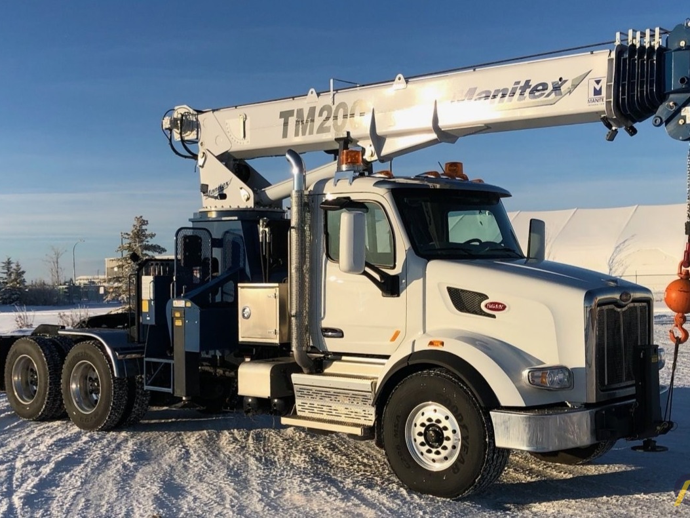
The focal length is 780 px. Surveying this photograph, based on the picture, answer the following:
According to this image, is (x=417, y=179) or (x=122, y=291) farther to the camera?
(x=122, y=291)

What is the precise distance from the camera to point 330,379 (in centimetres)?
740

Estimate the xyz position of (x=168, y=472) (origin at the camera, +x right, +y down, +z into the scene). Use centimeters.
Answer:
(-169, 205, 749)

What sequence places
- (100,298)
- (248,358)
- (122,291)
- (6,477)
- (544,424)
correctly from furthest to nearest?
(100,298) > (122,291) > (248,358) > (6,477) > (544,424)

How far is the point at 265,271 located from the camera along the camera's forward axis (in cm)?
861

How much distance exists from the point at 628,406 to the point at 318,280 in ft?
10.1

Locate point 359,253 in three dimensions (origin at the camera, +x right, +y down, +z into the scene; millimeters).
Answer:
(129, -50, 6940)

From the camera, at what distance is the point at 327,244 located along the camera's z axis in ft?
25.2

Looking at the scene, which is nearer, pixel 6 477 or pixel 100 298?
pixel 6 477

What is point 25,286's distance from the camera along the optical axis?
184 feet

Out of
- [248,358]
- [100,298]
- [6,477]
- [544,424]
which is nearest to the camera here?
[544,424]

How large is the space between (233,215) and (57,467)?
11.0 ft

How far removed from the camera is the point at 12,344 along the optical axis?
1115 centimetres

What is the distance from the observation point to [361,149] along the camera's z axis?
335 inches

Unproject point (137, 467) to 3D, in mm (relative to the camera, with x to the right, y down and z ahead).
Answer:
(-2048, 2052, 7697)

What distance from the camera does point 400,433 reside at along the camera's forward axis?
673 centimetres

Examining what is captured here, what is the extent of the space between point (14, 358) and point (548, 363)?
25.3 ft

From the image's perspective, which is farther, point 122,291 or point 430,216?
point 122,291

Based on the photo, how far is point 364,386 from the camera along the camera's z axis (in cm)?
715

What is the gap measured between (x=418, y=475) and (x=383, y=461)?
129 centimetres

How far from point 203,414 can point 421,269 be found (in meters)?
5.07

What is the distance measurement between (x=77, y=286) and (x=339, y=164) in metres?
58.8

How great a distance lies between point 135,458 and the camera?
808cm
